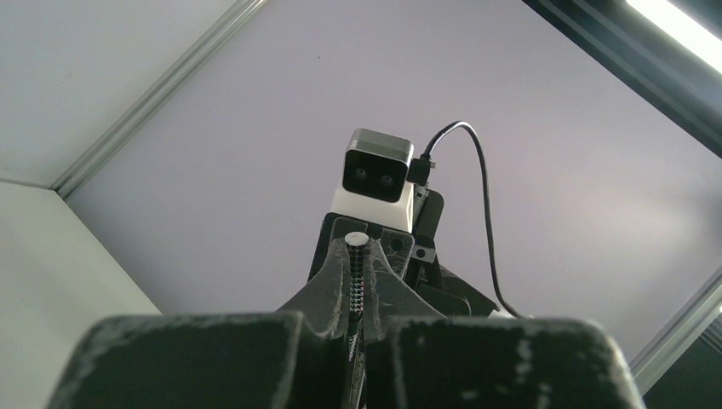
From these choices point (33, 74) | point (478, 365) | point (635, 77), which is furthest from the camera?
point (635, 77)

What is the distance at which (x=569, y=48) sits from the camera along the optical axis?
0.713 meters

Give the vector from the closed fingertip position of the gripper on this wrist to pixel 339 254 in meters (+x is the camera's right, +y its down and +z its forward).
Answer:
(-0.007, -0.001, -0.022)

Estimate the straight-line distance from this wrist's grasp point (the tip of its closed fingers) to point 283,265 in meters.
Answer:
0.593

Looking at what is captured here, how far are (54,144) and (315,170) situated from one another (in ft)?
1.572

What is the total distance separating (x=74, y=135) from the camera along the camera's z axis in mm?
683

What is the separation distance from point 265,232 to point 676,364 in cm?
81.7

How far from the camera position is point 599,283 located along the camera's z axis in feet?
2.203

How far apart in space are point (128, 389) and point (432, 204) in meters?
0.306

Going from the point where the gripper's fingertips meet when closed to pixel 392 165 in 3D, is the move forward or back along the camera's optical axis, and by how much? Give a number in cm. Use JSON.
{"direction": "forward", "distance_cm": 8.6}

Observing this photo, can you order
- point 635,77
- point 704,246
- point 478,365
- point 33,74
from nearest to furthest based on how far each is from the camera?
1. point 478,365
2. point 33,74
3. point 704,246
4. point 635,77

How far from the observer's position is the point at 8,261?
49.4 centimetres

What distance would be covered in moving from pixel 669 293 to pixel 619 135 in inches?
11.95

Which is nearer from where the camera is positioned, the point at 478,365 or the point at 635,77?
the point at 478,365

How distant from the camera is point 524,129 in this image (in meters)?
0.707

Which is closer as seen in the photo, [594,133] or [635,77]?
[594,133]

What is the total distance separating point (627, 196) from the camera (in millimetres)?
681

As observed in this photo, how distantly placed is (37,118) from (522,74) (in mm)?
875

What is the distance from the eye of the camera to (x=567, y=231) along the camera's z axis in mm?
684

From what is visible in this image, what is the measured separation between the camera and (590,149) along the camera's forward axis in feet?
2.275

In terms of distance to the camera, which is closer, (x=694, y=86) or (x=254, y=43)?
(x=254, y=43)

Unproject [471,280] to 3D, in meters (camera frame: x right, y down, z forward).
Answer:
(0.205, 0.141, 0.688)

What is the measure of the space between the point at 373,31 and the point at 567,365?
805 mm

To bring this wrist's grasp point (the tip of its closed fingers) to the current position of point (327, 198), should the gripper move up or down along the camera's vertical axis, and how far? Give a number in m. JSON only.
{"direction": "up", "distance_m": 0.033}

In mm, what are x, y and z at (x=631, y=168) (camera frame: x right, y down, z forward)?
(508, -71, 685)

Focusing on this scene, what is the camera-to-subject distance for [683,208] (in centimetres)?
67.2

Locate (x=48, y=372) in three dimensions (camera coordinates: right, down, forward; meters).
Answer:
(-0.358, 0.190, 0.414)
